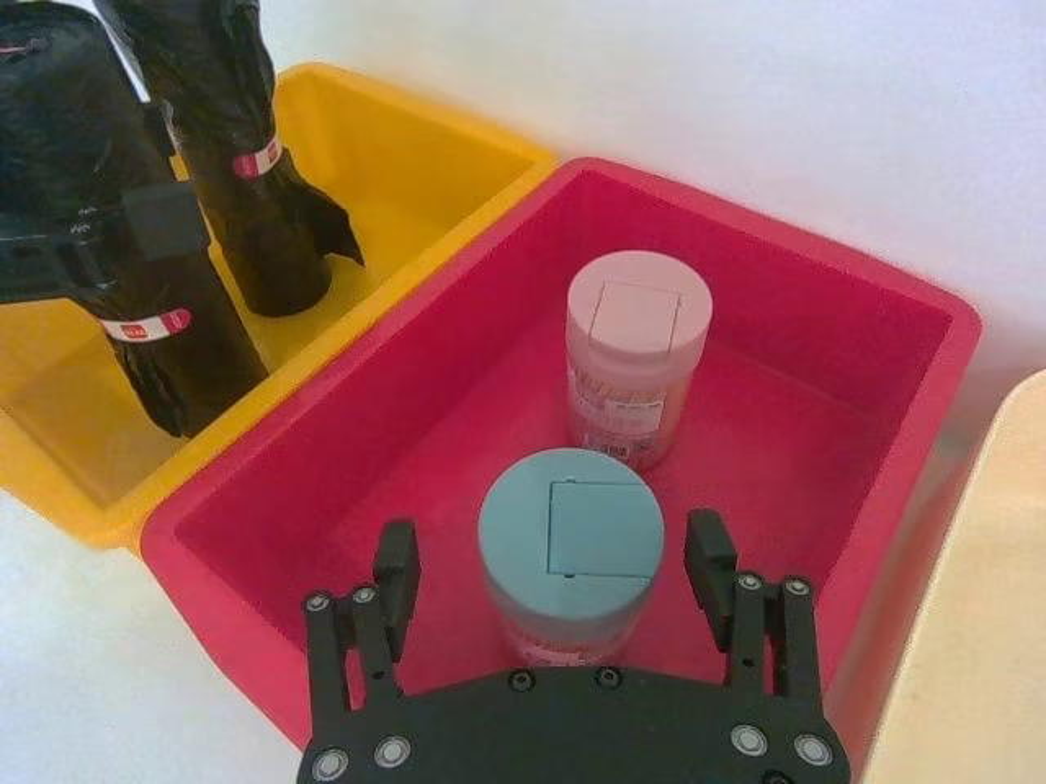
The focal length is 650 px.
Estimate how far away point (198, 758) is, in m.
0.219
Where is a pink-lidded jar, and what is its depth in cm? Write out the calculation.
Position in the image: (638, 351)
Endpoints: (565, 331), (693, 374)
Size in the image = sqrt((693 - 565)^2 + (374 - 331)^2) = 135 px
Physical size: about 4.7 cm
Distance = focal length * physical size / size in the image = 650 * 4.7 / 135 = 22.6 cm
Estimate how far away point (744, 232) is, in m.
0.265
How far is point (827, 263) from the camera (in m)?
0.252
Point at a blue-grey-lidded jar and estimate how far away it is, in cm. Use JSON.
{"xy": [572, 531], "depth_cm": 16.8}
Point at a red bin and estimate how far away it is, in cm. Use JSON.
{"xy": [768, 229], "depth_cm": 26.6}
